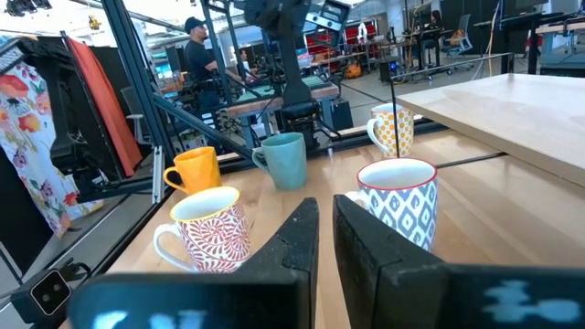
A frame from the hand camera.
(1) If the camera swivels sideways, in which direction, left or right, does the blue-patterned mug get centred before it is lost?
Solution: right
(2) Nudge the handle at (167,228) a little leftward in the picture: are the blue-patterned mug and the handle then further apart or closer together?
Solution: further apart
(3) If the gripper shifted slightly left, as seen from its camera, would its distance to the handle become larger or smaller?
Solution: smaller
